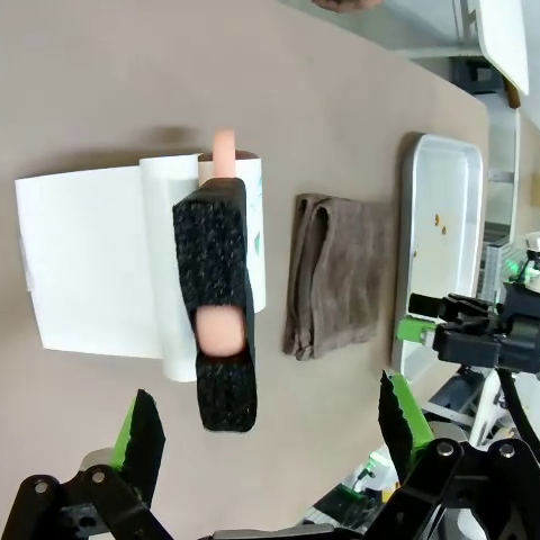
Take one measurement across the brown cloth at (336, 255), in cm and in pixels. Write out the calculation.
Real span ≈ 16.1 cm
Edge pixels: (328, 350), (342, 199)
Span in the image = sqrt((342 - 328)^2 + (350 - 199)^2) = 152 px
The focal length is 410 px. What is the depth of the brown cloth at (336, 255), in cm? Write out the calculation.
Distance = focal length * real span / span in the image = 410 * 16.1 / 152 = 43.4 cm
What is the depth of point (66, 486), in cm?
9.3
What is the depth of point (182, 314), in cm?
18.7
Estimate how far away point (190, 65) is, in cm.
25.4
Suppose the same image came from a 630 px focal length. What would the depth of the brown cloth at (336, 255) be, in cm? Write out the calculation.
Distance = focal length * real span / span in the image = 630 * 16.1 / 152 = 66.7 cm
